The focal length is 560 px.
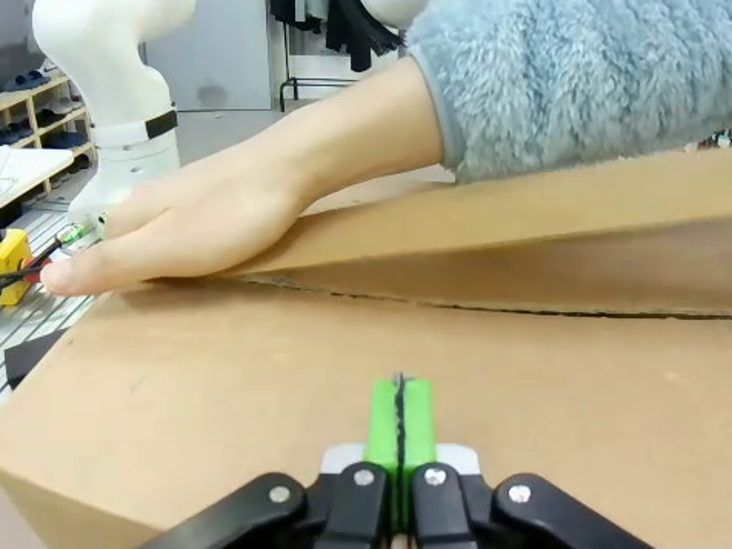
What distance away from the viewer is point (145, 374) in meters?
0.182

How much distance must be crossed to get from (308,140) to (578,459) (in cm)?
15.2

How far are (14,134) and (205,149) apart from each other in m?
1.184

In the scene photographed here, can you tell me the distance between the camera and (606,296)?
0.213 metres

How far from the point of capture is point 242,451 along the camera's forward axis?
155 millimetres

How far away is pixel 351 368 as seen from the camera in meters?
0.186

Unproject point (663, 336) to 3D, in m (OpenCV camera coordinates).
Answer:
(0.116, 0.025, 0.191)

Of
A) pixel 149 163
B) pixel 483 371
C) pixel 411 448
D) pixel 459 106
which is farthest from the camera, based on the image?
pixel 149 163

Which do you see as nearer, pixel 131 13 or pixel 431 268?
pixel 431 268

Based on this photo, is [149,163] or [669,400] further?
[149,163]

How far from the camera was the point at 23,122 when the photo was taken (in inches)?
106.83

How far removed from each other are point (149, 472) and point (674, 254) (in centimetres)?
24.4

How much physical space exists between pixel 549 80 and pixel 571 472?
14.3 centimetres

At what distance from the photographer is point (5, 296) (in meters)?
0.624

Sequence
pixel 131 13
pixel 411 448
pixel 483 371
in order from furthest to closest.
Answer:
1. pixel 131 13
2. pixel 483 371
3. pixel 411 448

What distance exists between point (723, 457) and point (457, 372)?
94 mm

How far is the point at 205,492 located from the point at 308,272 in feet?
0.375

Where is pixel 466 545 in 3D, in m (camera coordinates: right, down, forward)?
(0.017, 0.046, 0.085)

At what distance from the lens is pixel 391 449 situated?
0.121m

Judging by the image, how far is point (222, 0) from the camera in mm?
3469

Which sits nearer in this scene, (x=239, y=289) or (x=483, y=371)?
(x=483, y=371)

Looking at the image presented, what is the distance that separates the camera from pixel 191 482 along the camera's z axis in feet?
0.473

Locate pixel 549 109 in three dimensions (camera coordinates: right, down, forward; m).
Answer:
(0.072, -0.064, 0.201)
